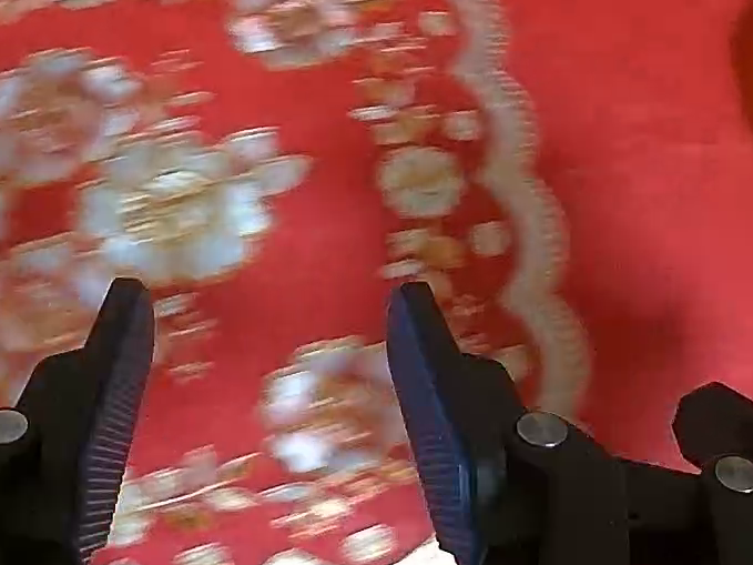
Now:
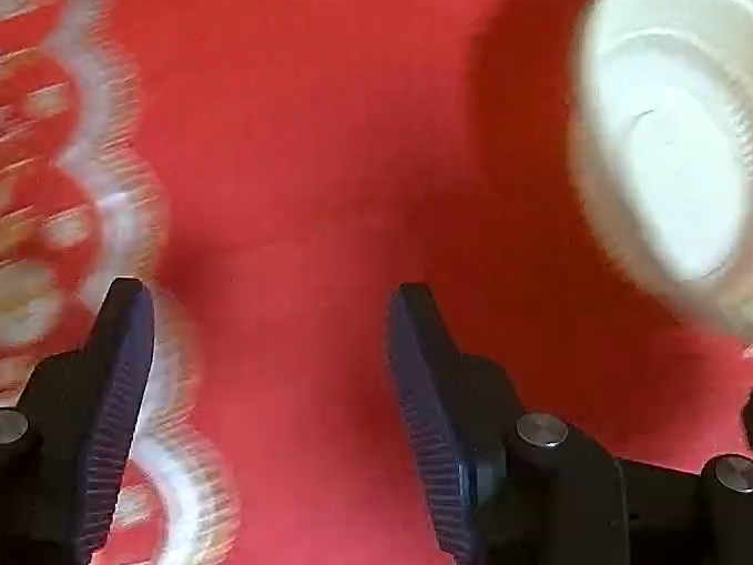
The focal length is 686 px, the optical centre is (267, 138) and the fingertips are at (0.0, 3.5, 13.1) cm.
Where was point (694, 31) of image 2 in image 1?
out of view
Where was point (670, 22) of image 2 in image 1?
out of view
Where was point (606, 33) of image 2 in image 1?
out of view
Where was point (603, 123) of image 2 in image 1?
out of view
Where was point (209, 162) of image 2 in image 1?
[565, 90]
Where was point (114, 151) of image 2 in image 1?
[496, 70]
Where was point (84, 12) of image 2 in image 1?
out of view
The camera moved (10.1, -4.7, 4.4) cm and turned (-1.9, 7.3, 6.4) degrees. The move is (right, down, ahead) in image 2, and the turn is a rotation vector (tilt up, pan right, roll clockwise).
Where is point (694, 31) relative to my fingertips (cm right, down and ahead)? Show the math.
Match in image 1: out of view, so can't triangulate
Estimated depth: about 23.9 cm
Right of the camera: about 17.5 cm
Down from the camera: about -4.4 cm
Offset = (right, down, depth) - fingertips = (17.5, -4.4, 23.9) - (0.0, 3.5, 13.1) = (17.5, -7.9, 10.8) cm
Is that point where the fingertips would close? no
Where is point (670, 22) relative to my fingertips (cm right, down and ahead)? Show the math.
Match in image 1: out of view, so can't triangulate
Estimated depth: about 23.7 cm
Right of the camera: about 16.1 cm
Down from the camera: about -4.6 cm
Offset = (right, down, depth) - fingertips = (16.1, -4.6, 23.7) - (0.0, 3.5, 13.1) = (16.1, -8.1, 10.6) cm
Is that point where the fingertips would close? no
